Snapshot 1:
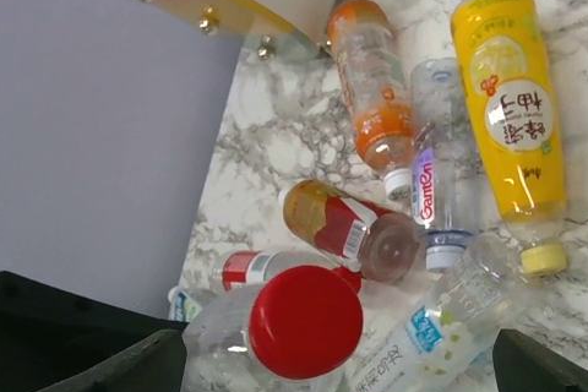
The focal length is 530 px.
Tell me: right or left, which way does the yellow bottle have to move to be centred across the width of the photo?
Left.
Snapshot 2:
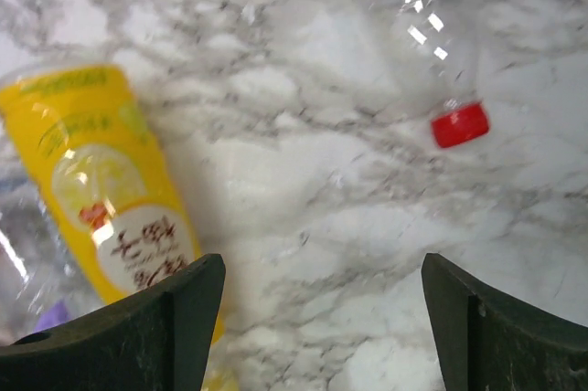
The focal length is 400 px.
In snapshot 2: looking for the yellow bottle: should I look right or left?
Left.
